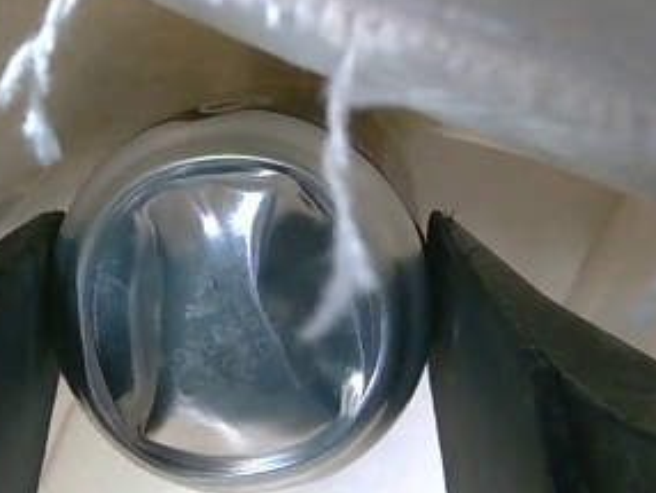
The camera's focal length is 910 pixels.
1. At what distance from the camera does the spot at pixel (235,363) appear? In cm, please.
Around 12.5 centimetres
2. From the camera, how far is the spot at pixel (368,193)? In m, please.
Around 0.123 metres
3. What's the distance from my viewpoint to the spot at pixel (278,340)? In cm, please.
Around 12.4 centimetres
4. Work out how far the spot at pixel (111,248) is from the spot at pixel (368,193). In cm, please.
Around 3.5 centimetres
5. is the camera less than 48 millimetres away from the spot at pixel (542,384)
No
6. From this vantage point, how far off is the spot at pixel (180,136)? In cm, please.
Around 11.9 centimetres
